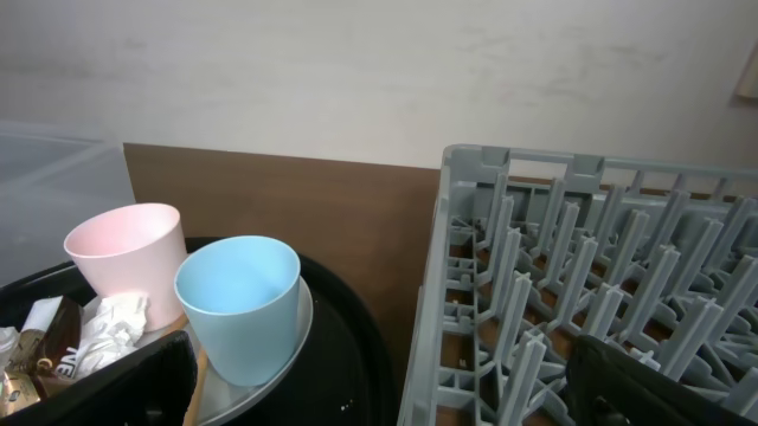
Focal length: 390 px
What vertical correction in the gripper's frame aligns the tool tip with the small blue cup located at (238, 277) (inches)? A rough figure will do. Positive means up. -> -3
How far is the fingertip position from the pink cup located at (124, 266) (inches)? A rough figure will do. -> 10
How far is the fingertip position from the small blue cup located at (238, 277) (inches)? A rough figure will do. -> 8
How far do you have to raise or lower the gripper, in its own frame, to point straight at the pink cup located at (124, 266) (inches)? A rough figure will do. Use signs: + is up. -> -3
